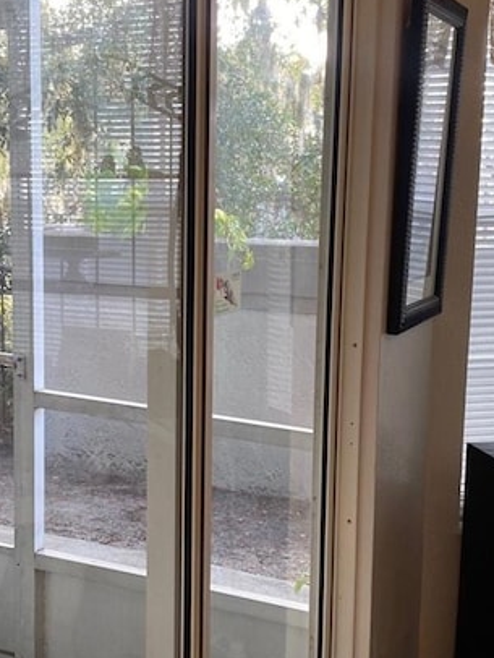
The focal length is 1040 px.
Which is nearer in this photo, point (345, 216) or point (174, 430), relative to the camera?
point (174, 430)

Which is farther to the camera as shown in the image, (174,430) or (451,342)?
(451,342)

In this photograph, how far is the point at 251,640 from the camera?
206 cm

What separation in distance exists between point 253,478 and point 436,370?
0.97m

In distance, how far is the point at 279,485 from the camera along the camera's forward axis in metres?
2.12

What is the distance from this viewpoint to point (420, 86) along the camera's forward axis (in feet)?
7.48

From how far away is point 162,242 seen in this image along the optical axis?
1.55m

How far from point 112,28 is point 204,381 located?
552 millimetres

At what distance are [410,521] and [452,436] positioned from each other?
298 mm

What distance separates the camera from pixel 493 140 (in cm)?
283

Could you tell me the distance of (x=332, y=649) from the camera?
238cm

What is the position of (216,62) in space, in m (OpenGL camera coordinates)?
(-0.05, 0.41, -1.62)

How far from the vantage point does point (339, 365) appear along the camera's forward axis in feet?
7.47

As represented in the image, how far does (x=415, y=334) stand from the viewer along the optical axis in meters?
2.57

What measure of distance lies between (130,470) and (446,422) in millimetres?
1464

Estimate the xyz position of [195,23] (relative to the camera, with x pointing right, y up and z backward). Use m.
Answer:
(-0.08, 0.45, -1.54)

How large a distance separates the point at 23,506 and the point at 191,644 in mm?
447

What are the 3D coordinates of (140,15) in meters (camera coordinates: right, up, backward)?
(-0.15, 0.45, -1.48)

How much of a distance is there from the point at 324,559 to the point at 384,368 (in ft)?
1.48

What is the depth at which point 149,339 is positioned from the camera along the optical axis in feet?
5.13

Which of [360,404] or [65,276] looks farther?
[360,404]

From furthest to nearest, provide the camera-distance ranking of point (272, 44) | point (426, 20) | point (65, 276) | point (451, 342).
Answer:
point (451, 342)
point (426, 20)
point (272, 44)
point (65, 276)

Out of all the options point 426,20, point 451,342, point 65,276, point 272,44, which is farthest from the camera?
point 451,342
